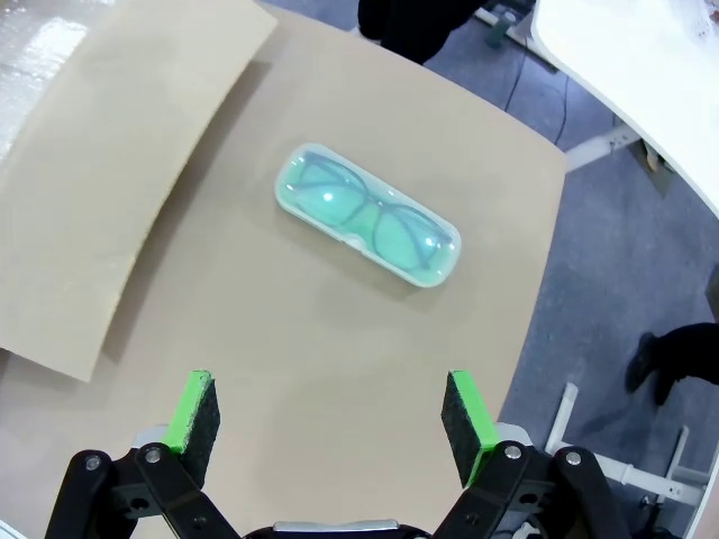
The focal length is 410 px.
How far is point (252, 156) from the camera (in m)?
0.329
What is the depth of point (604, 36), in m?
0.483
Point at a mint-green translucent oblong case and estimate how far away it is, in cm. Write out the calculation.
Position in the image: (320, 185)
Edge pixels: (284, 166), (454, 265)
Span in pixels = sqrt((454 - 284)**2 + (265 - 166)**2) = 197 px
Actual span ~ 16.0 cm
Depth = focal length * actual span / span in pixels = 410 * 16.0 / 197 = 33.3 cm
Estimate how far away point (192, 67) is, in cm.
27.0
